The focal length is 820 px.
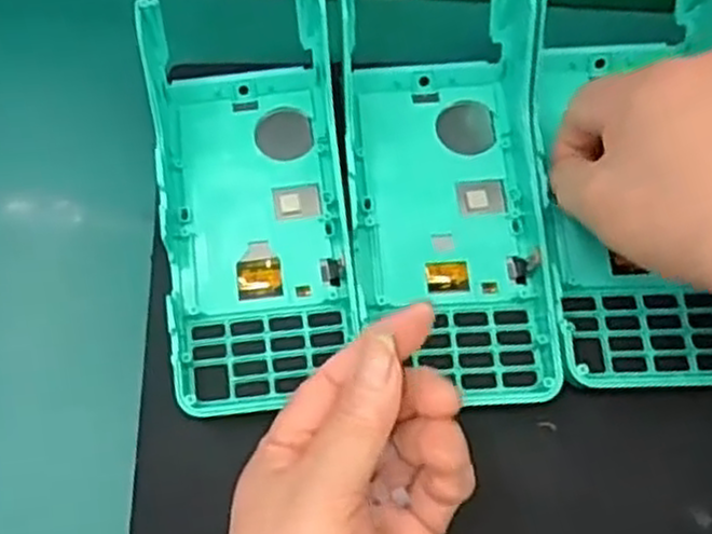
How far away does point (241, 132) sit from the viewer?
363 mm

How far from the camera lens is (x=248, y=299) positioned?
13.27 inches

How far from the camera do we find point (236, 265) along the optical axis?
34.1 cm

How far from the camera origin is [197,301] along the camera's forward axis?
1.098 feet

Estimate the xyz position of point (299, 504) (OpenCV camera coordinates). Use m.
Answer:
(-0.017, 0.071, 0.247)

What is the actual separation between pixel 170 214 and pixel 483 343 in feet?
0.46

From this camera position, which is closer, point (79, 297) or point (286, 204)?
point (286, 204)

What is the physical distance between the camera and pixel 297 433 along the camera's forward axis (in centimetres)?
27.4

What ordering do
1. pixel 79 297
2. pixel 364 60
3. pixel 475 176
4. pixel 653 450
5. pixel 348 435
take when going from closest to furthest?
pixel 348 435, pixel 653 450, pixel 475 176, pixel 364 60, pixel 79 297

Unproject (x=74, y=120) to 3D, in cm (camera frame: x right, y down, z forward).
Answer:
(-22.3, -11.7, 62.9)

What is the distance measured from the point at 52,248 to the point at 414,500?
446mm

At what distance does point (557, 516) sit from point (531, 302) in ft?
0.27

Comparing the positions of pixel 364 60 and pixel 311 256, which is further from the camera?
pixel 364 60

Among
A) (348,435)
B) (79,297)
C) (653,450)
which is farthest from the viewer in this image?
(79,297)

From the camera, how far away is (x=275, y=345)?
333 millimetres

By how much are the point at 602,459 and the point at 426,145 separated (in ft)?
0.48

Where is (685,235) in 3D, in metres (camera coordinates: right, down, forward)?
(0.104, -0.010, 0.271)

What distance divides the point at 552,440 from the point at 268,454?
0.12 metres

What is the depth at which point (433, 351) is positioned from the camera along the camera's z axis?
1.093 ft

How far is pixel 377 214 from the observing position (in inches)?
13.71

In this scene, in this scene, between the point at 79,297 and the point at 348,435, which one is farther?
the point at 79,297

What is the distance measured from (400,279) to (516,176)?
0.07 m

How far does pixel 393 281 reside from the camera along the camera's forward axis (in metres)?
0.34
